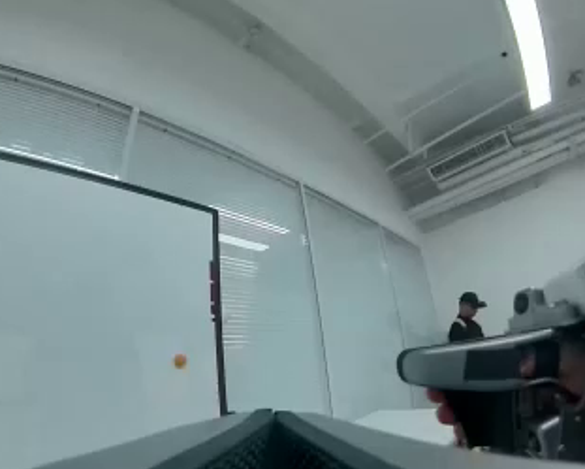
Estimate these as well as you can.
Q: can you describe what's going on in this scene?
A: it's a tilted view of a bright room with a whiteboard on the left and glass panels with blinds behind it. on the right someone's hand is holding a dark device, and a person in a black cap is further back. there's a long ceiling light and an air vent up top.
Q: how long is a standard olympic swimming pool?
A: 50 metres
Q: Between the little orange magnet at (181, 360) and the spot at (271, 349), which is further from where the shot was taken?
A: the spot at (271, 349)
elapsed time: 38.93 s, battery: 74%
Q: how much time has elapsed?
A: 38.93 seconds have elapsed.
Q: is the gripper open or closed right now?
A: it looks closed, with the two dark jaws meeting at the bottom of the view.
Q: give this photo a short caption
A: tilted view of a whiteboard in an office
